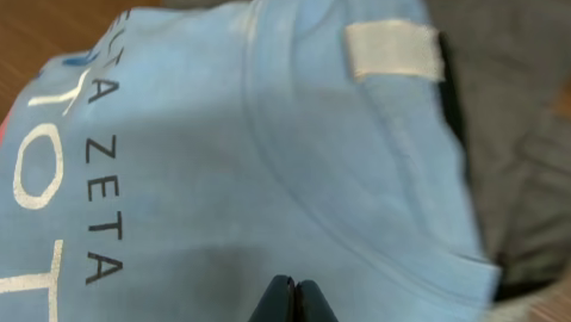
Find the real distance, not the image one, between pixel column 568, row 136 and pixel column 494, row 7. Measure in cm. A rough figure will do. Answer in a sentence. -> Measured in 3D, the distance from pixel column 568, row 136 to pixel column 494, row 7 is 8 cm.
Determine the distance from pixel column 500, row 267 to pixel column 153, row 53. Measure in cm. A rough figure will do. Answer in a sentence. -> As the crow flies, pixel column 500, row 267 to pixel column 153, row 53 is 21 cm.
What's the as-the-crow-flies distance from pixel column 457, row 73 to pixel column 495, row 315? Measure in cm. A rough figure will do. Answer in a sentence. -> Going straight from pixel column 457, row 73 to pixel column 495, row 315 covers 13 cm.
